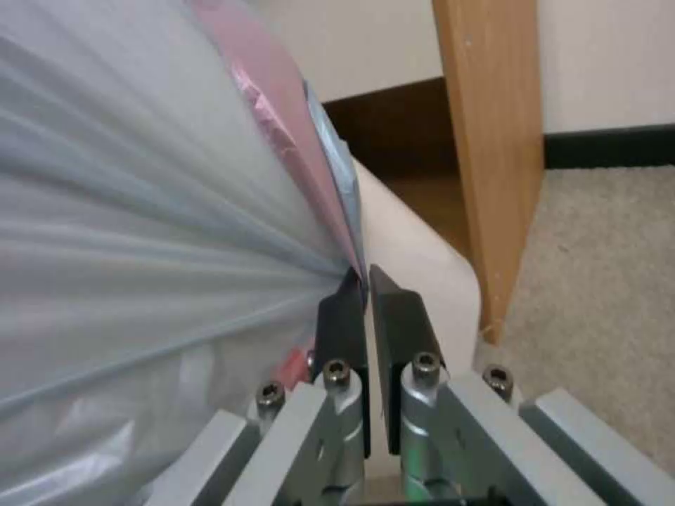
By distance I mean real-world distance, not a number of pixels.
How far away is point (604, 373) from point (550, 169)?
0.341 m

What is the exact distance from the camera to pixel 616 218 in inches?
19.97

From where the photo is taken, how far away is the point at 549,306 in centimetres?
46.5

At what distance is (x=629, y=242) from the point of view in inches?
18.67

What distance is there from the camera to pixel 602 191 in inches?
21.66

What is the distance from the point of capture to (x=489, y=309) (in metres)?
0.456

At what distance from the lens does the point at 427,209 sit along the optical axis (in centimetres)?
57.7

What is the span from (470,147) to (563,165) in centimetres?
36.7

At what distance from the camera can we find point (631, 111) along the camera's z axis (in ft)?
1.820

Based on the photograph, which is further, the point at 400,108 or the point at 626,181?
the point at 400,108

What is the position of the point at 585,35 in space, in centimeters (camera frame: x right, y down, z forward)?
(39.3, -26.0, 53.8)

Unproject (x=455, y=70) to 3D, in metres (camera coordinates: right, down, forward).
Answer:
(0.114, -0.134, 0.332)

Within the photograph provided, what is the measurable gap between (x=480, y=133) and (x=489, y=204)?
0.235 feet

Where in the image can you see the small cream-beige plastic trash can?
[415,261]

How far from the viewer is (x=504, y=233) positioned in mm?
474

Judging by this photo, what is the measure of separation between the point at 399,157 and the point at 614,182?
369mm

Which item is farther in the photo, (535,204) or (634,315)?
(535,204)

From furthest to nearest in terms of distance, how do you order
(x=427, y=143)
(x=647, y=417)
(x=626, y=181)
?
(x=427, y=143)
(x=626, y=181)
(x=647, y=417)
